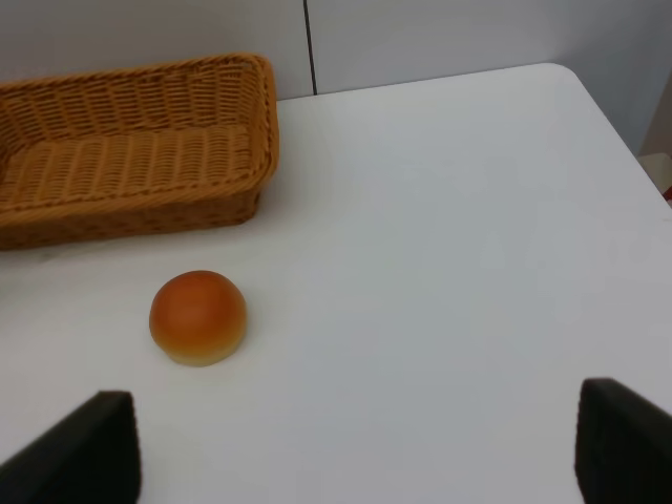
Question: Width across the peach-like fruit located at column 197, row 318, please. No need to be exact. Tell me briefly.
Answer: That'd be about 66 mm.

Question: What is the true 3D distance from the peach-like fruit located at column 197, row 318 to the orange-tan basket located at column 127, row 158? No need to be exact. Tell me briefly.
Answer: Roughly 250 mm in a straight line.

